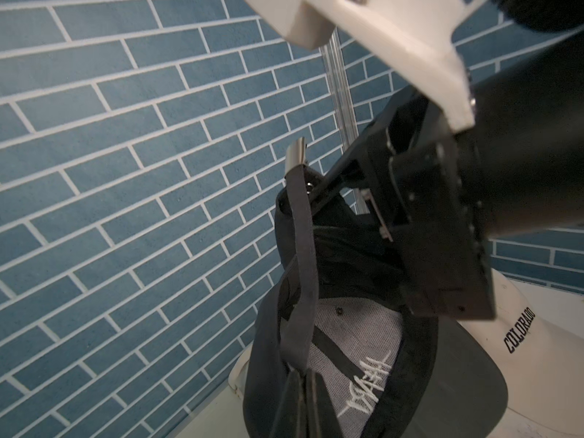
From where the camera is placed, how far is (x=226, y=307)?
0.53m

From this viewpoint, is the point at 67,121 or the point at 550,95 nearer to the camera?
the point at 550,95

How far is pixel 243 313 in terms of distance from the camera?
1.836ft

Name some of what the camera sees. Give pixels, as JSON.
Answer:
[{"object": "gray baseball cap", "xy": [369, 330]}]

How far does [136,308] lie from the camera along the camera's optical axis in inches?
17.02

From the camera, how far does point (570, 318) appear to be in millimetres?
378

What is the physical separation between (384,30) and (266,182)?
0.50m

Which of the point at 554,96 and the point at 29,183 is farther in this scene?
the point at 29,183

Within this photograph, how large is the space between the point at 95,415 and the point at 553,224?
0.62m

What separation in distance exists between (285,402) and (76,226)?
445 millimetres

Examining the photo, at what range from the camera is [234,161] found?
0.52 meters

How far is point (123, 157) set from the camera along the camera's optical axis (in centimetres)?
40.5

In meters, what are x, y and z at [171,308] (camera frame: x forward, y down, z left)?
(0.465, 0.161, 0.228)

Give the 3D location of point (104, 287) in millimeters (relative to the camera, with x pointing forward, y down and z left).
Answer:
(404, 105, 303)

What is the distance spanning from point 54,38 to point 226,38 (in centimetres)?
24.9

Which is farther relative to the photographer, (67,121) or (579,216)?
(67,121)

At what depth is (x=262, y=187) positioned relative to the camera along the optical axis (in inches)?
22.04

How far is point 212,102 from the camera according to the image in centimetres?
47.8
